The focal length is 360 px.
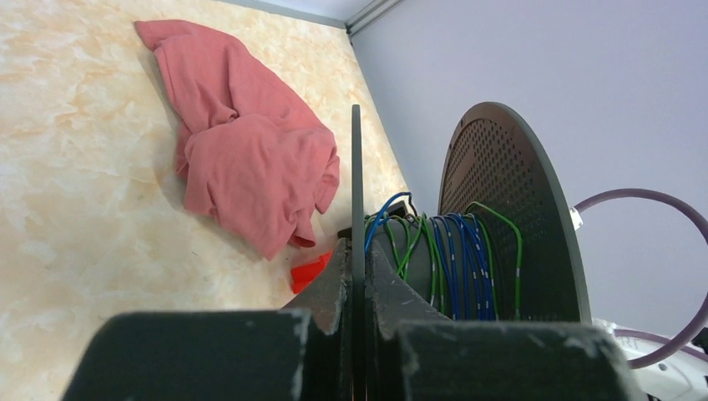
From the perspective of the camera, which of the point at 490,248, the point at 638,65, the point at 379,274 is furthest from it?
the point at 638,65

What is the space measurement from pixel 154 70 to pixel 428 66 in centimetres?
57.5

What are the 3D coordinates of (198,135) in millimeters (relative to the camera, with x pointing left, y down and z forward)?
(179, -72, 397)

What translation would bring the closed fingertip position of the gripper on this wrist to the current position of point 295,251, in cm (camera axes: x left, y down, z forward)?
(9.3, 5.5, 37.4)

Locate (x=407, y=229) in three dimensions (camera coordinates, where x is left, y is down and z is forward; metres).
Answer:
(-0.023, 0.014, 0.177)

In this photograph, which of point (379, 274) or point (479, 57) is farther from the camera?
point (479, 57)

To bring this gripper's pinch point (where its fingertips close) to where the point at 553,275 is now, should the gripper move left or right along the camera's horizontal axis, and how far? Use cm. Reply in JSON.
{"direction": "right", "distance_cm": 6.8}

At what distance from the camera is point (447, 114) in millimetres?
820

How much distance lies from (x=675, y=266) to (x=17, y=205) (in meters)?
0.959

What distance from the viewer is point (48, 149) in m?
0.329

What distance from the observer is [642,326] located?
28.33 inches

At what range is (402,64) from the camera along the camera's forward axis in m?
0.846

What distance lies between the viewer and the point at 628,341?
0.397 metres

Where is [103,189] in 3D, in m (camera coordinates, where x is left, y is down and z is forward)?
(0.254, -0.011, 0.355)

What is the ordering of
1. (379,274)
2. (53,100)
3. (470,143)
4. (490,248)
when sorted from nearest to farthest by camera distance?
1. (379,274)
2. (490,248)
3. (470,143)
4. (53,100)

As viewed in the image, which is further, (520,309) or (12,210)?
(12,210)

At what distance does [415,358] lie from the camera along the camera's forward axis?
0.031 m

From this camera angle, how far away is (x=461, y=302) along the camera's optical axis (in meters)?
0.160

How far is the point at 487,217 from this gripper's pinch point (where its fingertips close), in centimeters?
6.6

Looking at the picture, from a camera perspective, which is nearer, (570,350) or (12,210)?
(570,350)

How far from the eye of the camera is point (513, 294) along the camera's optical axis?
148mm

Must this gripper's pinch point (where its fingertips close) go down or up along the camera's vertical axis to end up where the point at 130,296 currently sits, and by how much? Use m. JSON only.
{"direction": "down", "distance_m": 0.074}

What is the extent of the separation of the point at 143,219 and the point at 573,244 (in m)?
0.394

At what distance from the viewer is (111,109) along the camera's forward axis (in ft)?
1.250

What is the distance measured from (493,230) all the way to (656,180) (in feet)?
2.229
